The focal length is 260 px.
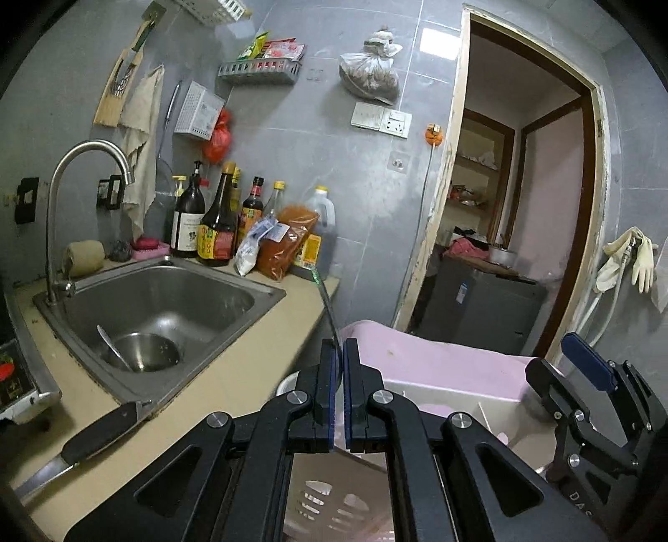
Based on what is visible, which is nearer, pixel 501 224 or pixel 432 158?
pixel 432 158

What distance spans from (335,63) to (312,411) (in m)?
0.923

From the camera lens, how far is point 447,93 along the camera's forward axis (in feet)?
1.934

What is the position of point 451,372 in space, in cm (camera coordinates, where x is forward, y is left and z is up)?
(37.3, -19.1, -15.1)

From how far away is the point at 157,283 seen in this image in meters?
0.513

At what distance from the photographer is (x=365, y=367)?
99 millimetres

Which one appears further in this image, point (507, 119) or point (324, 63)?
point (507, 119)

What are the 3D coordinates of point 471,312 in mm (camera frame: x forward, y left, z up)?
(1093, -651, -147)

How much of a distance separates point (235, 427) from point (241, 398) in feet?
0.653

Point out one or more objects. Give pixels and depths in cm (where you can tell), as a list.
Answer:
- knife (96, 437)
- doorway (521, 208): 148.5 cm
- metal fork (326, 300)
- tap (83, 146)
- steel sink (259, 292): 53.2 cm

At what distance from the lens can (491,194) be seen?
5.840 ft

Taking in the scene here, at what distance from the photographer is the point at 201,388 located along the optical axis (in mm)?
229

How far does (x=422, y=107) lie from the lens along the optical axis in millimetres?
617

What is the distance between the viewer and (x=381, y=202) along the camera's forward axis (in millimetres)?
709

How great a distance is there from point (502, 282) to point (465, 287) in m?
0.191

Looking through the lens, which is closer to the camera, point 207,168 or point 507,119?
point 207,168

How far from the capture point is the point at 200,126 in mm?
549

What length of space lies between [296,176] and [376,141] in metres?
0.262
